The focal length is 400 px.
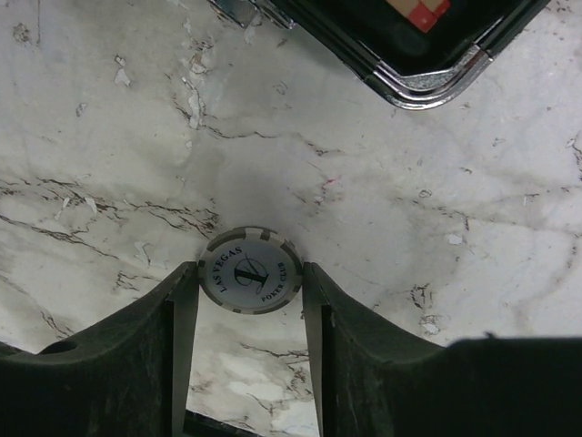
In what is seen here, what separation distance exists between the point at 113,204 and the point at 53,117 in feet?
0.114

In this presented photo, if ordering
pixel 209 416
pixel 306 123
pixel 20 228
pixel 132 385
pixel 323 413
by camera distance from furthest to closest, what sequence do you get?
pixel 209 416
pixel 20 228
pixel 306 123
pixel 323 413
pixel 132 385

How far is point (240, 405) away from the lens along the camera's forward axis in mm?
201

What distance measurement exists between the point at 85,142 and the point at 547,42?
0.143 metres

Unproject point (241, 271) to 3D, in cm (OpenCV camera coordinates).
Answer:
(-1.9, 2.0, 14.9)

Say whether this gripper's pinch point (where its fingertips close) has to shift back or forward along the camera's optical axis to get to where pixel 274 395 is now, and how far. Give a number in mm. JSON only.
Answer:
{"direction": "forward", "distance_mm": 48}

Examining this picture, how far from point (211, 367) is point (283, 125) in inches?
4.83

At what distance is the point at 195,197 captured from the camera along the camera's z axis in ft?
0.457

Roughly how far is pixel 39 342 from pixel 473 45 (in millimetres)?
208

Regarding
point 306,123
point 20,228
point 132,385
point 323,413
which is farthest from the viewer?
point 20,228

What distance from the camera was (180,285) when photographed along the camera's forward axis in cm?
11.5

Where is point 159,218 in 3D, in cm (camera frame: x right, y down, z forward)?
(-4.9, 0.0, 14.4)

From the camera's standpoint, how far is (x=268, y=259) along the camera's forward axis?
14.7 centimetres

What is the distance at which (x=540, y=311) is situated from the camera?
0.542ft

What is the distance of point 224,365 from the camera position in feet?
0.609

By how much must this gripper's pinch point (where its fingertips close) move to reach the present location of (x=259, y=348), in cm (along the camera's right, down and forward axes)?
(0.0, 3.9, 3.0)

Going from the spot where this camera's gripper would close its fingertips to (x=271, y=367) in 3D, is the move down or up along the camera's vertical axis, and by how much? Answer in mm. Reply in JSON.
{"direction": "down", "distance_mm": 50}

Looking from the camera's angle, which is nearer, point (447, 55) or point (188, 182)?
point (447, 55)

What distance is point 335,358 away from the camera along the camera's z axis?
0.282 ft

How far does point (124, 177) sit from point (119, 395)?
86 millimetres

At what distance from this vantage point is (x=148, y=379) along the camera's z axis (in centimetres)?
8.4

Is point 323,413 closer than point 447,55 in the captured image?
No

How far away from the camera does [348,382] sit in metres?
0.072

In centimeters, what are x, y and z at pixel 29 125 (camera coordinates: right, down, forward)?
(-8.7, -3.1, 12.6)

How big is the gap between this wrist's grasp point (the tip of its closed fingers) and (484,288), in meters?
0.091

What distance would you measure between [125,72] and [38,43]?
0.088ft

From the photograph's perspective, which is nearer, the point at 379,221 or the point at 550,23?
the point at 550,23
